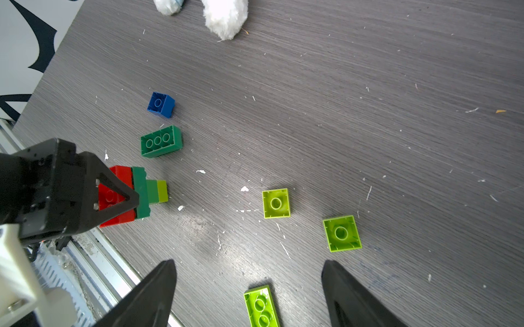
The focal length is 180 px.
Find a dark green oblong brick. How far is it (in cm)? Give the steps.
Position in the image: (160, 140)
Edges: (141, 148), (181, 135)
Size in the image = √((181 - 141)² + (148 - 135)²) = 42 px
True size ≈ 7.0 cm
Depth = focal length · true size / size in the image = 180 · 7.0 / 42 = 30.0 cm
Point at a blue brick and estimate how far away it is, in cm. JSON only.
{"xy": [160, 104], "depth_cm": 30.2}
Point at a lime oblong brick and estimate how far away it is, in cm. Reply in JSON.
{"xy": [260, 307], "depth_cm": 22.1}
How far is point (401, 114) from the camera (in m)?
0.219
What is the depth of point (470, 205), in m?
0.188
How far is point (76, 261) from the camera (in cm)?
32.1
